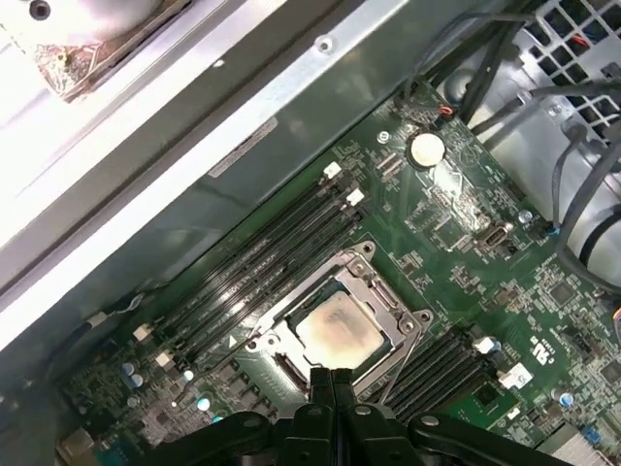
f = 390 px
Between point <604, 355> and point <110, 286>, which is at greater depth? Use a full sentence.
As for point <604, 355> and point <110, 286>, the farther away is point <604, 355>.
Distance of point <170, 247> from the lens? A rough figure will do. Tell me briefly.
The picture puts point <170, 247> at a depth of 18 cm.
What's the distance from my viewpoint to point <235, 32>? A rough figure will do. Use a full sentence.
The estimated depth of point <235, 32> from the camera is 26 cm.
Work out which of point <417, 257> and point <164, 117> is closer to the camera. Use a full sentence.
Between point <417, 257> and point <164, 117>, the lens is nearest to point <164, 117>.
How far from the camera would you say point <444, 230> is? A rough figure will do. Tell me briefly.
In camera coordinates, point <444, 230> has a depth of 24 cm.
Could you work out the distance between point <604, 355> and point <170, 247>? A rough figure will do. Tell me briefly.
The estimated distance from point <170, 247> to point <604, 355> is 26 cm.
